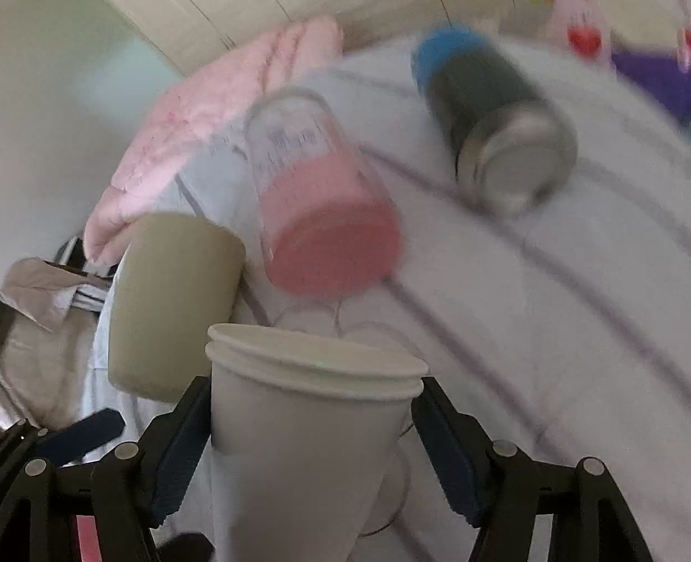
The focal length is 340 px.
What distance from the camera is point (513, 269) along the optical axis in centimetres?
14.8

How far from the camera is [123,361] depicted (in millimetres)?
154

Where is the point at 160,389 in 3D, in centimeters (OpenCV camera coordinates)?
(-10.0, 5.9, 16.0)

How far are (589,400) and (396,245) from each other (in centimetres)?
11.9

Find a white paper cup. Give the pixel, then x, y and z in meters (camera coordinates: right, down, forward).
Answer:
(303, 459), at (-0.010, 0.045, 0.078)

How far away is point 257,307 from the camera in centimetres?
20.6

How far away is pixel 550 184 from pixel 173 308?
213mm

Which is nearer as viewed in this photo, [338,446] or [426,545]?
[338,446]

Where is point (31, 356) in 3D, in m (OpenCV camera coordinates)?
(-0.773, 0.178, 0.558)

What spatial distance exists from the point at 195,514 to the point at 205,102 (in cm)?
116.9

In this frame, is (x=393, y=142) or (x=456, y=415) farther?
(x=393, y=142)

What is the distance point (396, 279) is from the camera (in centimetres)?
17.4

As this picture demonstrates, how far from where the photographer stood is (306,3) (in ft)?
4.342

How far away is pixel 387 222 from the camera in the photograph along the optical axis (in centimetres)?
15.5

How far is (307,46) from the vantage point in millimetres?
1008

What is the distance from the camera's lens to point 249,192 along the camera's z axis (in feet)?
0.881

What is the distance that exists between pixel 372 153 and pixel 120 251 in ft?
3.775

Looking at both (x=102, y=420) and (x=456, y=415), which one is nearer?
(x=456, y=415)
